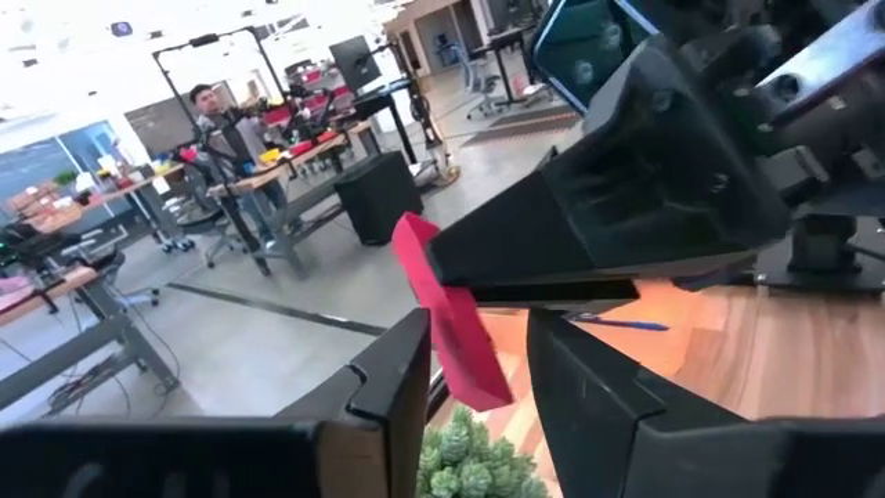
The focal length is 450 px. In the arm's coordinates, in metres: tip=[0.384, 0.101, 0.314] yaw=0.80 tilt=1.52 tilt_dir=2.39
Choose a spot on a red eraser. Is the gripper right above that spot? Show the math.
Red eraser: pixel (459, 336)
Spot straight below the gripper: (487, 331)
Gap right in the picture ~ -0.006 m
Gap up in the picture ~ -0.004 m
Picture right, in the arm's axes = (cos(yaw), sin(yaw)) = (cos(0.80), sin(0.80)) = (0.697, 0.717)
Picture up, in the arm's axes = (-sin(yaw), cos(yaw)) = (-0.717, 0.697)
Move = gap right * picture right + gap up * picture up = -0.006 * (0.697, 0.717) + (-0.004) * (-0.717, 0.697) = (-0.001, -0.007) m
New position = tip + move = (0.384, 0.101) + (-0.001, -0.007) = (0.383, 0.094) m
Distance to move = sqrt((-0.001)**2 + (-0.007)**2) = 0.007 m
Lined up (within 0.02 m)? 0.007 < 0.02, so yes
